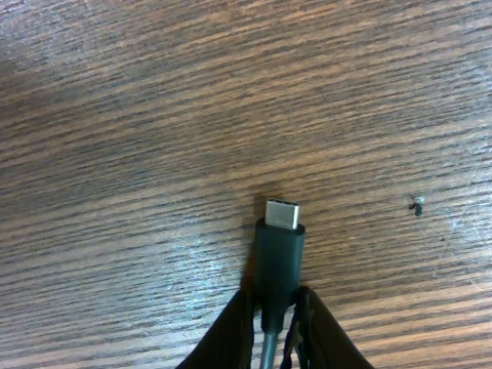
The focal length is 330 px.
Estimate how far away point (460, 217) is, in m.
0.085
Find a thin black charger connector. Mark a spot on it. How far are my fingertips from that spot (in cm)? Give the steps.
Where the fingertips would meet: at (275, 305), depth: about 9.5 cm
Thin black charger connector: at (278, 229), depth: about 8.5 cm
Ahead = object depth - fingertip depth = 8.5 - 9.5 = -1.0 cm
Right of the fingertips: about 0.1 cm
Down from the fingertips: about -2.3 cm
Distance = sqrt(ahead^2 + right^2 + down^2) = sqrt((-1.0)^2 + 0.1^2 + (-2.3)^2) = 2.5 cm
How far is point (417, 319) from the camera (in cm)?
9.7
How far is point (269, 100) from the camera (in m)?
0.076
